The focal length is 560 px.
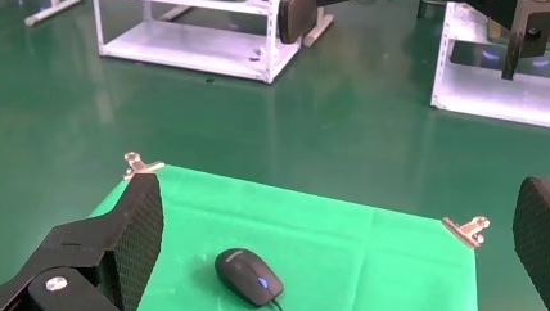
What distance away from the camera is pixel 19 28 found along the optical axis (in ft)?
10.195

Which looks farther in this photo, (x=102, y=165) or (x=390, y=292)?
(x=102, y=165)

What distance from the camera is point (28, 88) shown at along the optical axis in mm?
2569

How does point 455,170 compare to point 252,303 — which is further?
point 455,170

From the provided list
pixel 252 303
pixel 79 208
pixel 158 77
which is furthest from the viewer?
pixel 158 77

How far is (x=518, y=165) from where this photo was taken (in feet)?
6.918

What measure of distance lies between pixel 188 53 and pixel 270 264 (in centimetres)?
221.8

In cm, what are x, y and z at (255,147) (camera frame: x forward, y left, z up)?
(220.4, 7.4, 3.3)

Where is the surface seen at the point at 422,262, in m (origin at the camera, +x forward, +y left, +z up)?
(0.763, -0.205, -0.149)

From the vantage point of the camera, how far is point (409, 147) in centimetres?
221.1

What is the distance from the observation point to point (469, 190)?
197.9 centimetres

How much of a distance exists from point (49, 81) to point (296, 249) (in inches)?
85.40

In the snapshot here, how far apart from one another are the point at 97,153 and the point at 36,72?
30.93 inches

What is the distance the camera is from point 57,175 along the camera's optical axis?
2038 mm

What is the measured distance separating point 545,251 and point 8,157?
88.57 inches

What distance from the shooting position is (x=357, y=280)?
29.03 inches

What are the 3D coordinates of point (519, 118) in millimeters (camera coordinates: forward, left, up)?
(2351, -1058, 158)

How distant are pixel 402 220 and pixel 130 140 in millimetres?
1599

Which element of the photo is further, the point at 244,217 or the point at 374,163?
the point at 374,163

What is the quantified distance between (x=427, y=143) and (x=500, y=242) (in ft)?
2.027

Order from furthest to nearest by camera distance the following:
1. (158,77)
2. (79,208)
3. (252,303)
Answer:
1. (158,77)
2. (79,208)
3. (252,303)

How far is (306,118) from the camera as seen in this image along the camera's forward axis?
2.394 meters

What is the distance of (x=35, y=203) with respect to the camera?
1.905 m
